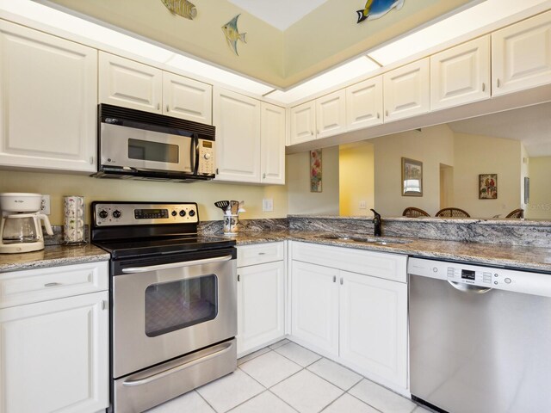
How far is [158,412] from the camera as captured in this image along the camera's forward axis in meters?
1.54

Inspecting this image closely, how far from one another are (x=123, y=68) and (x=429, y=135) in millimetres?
2230

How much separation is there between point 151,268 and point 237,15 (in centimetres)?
211

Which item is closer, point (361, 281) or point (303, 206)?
point (361, 281)

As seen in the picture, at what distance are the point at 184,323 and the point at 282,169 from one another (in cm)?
158

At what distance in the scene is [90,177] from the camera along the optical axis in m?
1.94

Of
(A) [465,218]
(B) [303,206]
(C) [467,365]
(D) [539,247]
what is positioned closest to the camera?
(C) [467,365]

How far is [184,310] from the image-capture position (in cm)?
170

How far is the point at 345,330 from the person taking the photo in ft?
6.27

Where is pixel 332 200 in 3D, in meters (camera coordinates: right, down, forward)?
(0.63, -0.06, 3.08)

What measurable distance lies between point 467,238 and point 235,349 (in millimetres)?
1741

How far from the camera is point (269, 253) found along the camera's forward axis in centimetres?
221

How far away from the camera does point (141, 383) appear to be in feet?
4.94

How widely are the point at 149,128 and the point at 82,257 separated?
928 mm

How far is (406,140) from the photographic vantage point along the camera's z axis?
2375 mm

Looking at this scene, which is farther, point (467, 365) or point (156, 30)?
point (156, 30)

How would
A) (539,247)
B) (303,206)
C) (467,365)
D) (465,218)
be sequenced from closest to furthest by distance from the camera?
(467,365) → (539,247) → (465,218) → (303,206)

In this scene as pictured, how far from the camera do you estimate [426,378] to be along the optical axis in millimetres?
1532

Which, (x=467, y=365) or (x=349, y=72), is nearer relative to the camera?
(x=467, y=365)

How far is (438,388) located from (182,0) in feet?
9.63

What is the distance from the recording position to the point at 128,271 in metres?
1.47

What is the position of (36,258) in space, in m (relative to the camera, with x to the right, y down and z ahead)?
(-1.11, 0.24, 1.31)

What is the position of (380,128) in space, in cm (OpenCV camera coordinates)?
(81, -60, 216)
